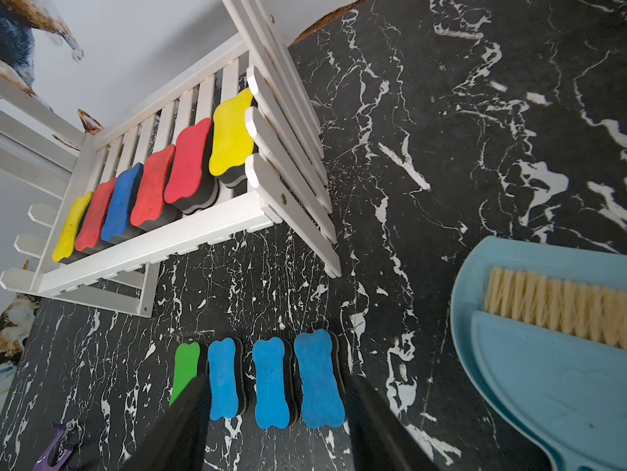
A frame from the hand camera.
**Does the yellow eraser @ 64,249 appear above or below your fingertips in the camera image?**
above

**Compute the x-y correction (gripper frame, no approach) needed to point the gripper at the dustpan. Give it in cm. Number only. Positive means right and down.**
[18.1, 6.0]

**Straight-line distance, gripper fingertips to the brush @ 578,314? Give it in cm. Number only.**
21.2

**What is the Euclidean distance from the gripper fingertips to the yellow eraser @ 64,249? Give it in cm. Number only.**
27.2

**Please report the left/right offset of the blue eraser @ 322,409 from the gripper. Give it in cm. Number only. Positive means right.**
3.6

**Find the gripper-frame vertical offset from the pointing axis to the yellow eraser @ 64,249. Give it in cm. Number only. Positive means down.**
3.7

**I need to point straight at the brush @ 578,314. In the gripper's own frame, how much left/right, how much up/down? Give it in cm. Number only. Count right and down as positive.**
[19.7, 3.1]

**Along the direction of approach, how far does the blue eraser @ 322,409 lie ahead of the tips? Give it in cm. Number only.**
7.5

